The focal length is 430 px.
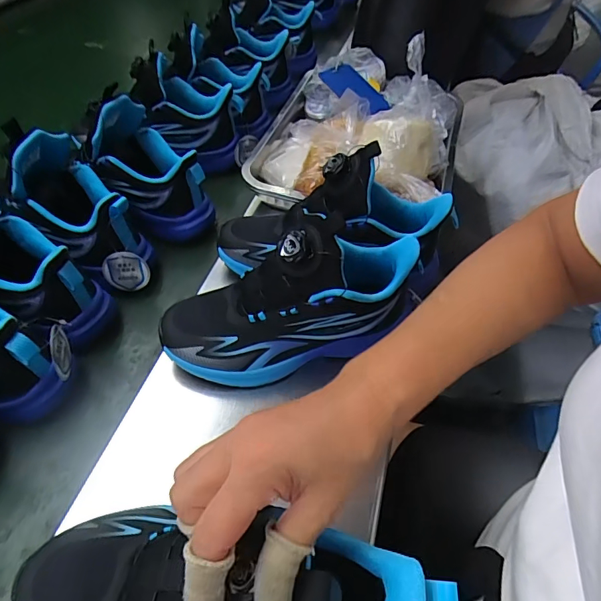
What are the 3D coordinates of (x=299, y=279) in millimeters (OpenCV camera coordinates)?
(-1, -18, 366)

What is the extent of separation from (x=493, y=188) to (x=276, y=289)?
2.097 ft

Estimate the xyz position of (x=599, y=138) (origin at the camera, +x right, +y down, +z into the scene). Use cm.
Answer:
(62.4, -33.7, 90.5)

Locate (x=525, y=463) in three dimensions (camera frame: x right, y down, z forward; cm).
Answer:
(52.6, 38.0, 101.2)

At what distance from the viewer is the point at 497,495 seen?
1005mm

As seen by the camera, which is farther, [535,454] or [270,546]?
[535,454]

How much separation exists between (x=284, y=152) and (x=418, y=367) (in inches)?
16.16

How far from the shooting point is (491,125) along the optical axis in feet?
2.866

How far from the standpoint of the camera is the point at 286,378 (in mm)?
426

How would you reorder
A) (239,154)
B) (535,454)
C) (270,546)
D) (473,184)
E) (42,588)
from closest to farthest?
(270,546), (42,588), (239,154), (473,184), (535,454)

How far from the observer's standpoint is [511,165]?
841mm

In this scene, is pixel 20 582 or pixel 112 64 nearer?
pixel 20 582

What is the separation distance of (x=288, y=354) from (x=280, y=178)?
262 mm

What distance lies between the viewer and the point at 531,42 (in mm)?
1152

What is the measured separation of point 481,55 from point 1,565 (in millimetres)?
1221

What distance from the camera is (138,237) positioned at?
0.508 m

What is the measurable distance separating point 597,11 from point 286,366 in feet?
6.589

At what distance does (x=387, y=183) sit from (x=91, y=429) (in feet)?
1.355

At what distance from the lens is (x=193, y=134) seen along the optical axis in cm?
59.7

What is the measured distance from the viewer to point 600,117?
36.43 inches

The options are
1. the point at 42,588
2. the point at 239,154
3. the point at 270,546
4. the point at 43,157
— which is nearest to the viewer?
the point at 270,546

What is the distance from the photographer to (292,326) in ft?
1.253

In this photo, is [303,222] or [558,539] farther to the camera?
[303,222]
